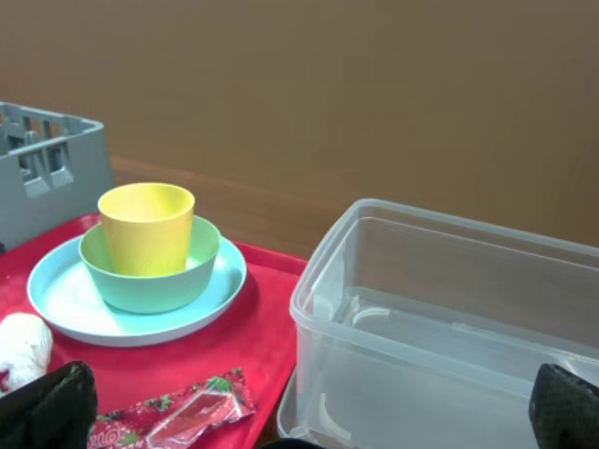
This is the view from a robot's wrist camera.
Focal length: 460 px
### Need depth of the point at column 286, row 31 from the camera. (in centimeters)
58.1 cm.

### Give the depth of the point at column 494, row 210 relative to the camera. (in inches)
22.8 in.

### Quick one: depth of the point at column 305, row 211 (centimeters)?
60.7 cm.

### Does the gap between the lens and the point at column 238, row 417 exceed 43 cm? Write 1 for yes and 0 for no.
0

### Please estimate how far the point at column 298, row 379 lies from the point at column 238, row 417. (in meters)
0.050 m.

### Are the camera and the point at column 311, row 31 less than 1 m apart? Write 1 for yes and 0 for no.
1

